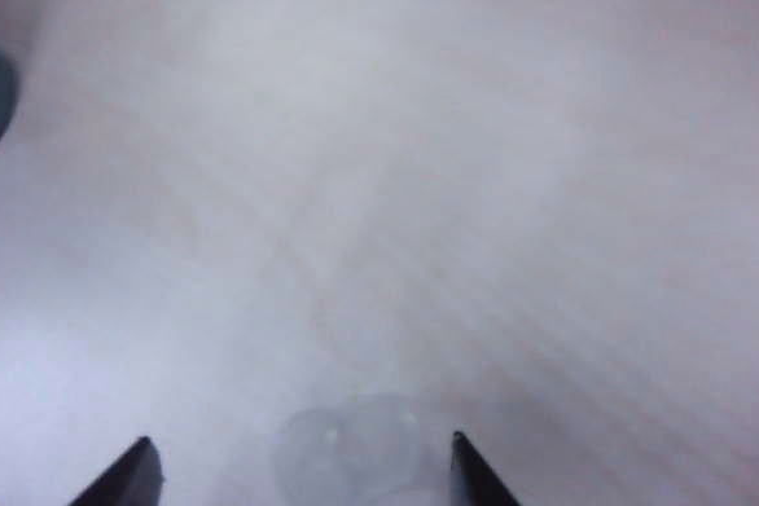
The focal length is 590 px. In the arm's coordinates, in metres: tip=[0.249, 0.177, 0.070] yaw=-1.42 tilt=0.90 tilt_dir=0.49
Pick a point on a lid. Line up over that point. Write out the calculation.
Lid: at (347, 461)
Where the gripper would land: (400, 427)
Error right in the image ≈ -0.013 m
Error up in the image ≈ -0.008 m
Image right, in the arm's axes = (cos(yaw), sin(yaw)) = (cos(-1.42), sin(-1.42)) = (0.150, -0.989)
Image up, in the arm's axes = (-sin(yaw), cos(yaw)) = (0.989, 0.150)
Move = error right × image right + error up × image up = -0.013 × (0.150, -0.989) + (-0.008) × (0.989, 0.150) = (-0.010, 0.012) m
New position = tip + move = (0.249, 0.177) + (-0.010, 0.012) = (0.239, 0.189) m
Length of the move = √((-0.010)² + 0.012²) = 0.016 m
Lined up to begin with (within 0.02 m)? 0.016 < 0.02, so yes
